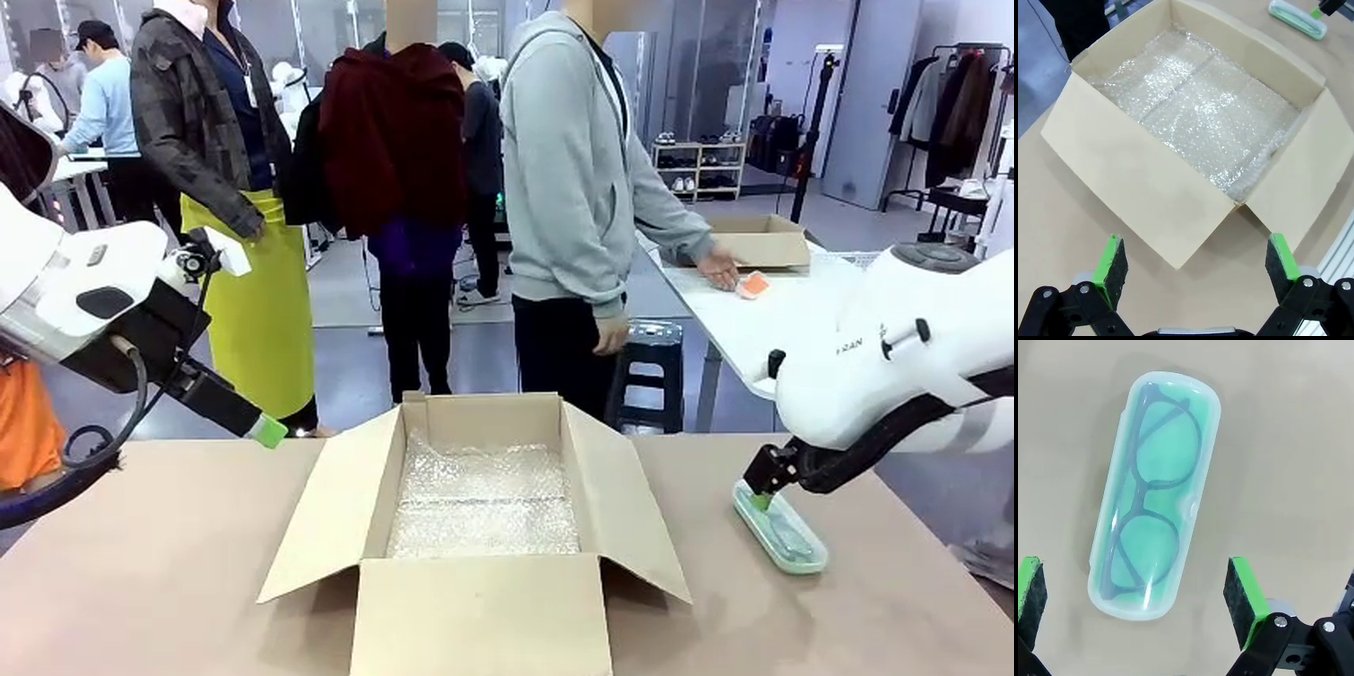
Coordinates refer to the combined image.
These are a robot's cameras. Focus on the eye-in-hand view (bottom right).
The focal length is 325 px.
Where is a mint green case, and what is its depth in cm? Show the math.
Pixel: (1154, 494)
Endpoints: (1105, 486), (1199, 507)
Size in pixels = sqrt((1199 - 1105)^2 + (507 - 486)^2) = 96 px
True size: about 6.5 cm
Depth = focal length * true size / size in pixels = 325 * 6.5 / 96 = 22.0 cm
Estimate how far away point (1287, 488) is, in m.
0.241
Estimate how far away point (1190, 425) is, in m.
0.203
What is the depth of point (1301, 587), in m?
0.254
